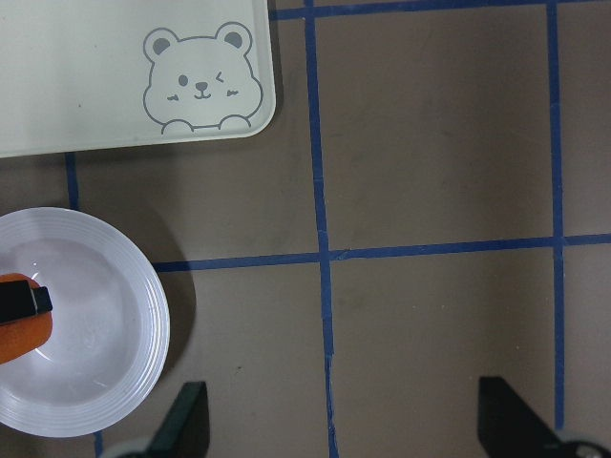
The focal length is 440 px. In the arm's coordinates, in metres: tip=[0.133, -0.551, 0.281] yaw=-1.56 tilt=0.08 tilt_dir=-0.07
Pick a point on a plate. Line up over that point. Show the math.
Plate: at (73, 386)
Going straight down, the gripper lands at: (318, 278)
Offset right in the picture ≈ -0.249 m
Offset up in the picture ≈ -0.103 m
Picture right, in the arm's axes = (cos(yaw), sin(yaw)) = (cos(-1.56), sin(-1.56)) = (0.011, -1.000)
Picture up, in the arm's axes = (-sin(yaw), cos(yaw)) = (1.000, 0.011)
Move = offset right × picture right + offset up × picture up = -0.249 × (0.011, -1.000) + (-0.103) × (1.000, 0.011) = (-0.106, 0.248) m
New position = tip + move = (0.133, -0.551) + (-0.106, 0.248) = (0.027, -0.303) m
Length of the move = √((-0.106)² + 0.248²) = 0.270 m
Lined up already (within 0.02 m)? 0.270 ≥ 0.02, so no
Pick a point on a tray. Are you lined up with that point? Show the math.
Tray: at (109, 73)
Going straight down, the gripper lands at: (318, 278)
Offset right in the picture ≈ -0.199 m
Offset up in the picture ≈ 0.206 m
Picture right, in the arm's axes = (cos(yaw), sin(yaw)) = (cos(-1.56), sin(-1.56)) = (0.011, -1.000)
Picture up, in the arm's axes = (-sin(yaw), cos(yaw)) = (1.000, 0.011)
Move = offset right × picture right + offset up × picture up = -0.199 × (0.011, -1.000) + 0.206 × (1.000, 0.011) = (0.204, 0.201) m
New position = tip + move = (0.133, -0.551) + (0.204, 0.201) = (0.337, -0.350) m
Length of the move = √(0.204² + 0.201²) = 0.286 m
Lined up (within 0.02 m)? 0.286 ≥ 0.02, so no
